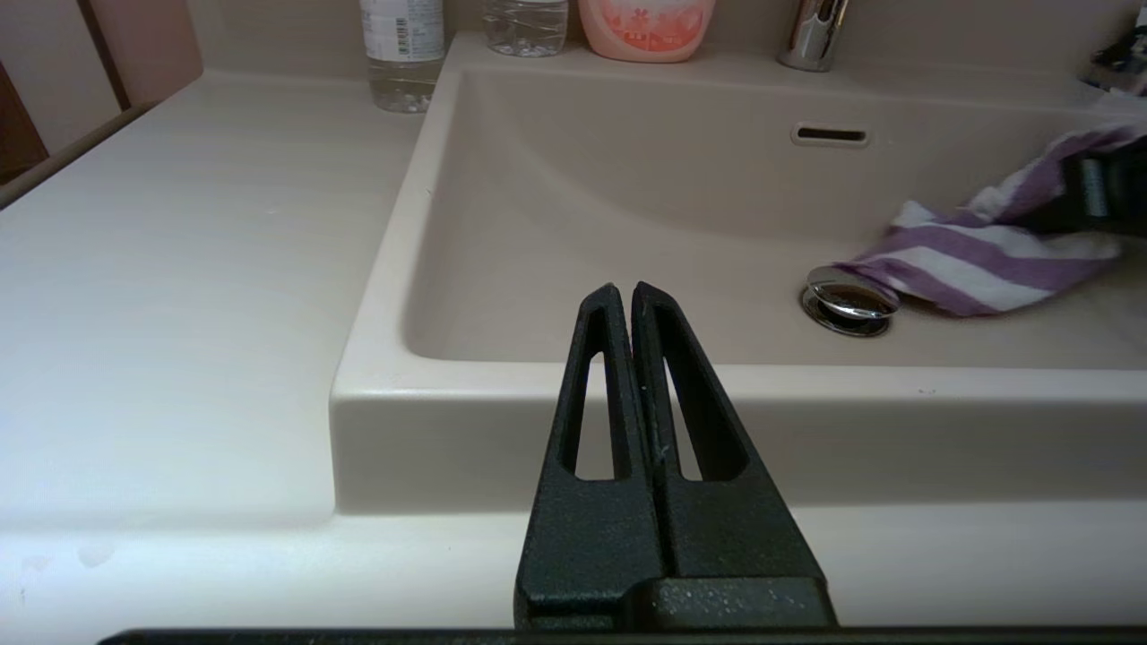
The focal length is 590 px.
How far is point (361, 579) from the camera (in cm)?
17.8
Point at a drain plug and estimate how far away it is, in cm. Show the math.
Location: (849, 300)
Edge pixels: (807, 284), (890, 324)
Span in pixels = sqrt((890 - 807)^2 + (324 - 284)^2) = 92 px
Physical span ≈ 6.2 cm
Distance from the camera = focal length * physical span / span in pixels = 590 * 6.2 / 92 = 39.8 cm
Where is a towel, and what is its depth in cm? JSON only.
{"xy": [977, 263], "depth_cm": 40.3}
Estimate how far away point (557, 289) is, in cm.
35.4
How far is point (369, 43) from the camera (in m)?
0.449
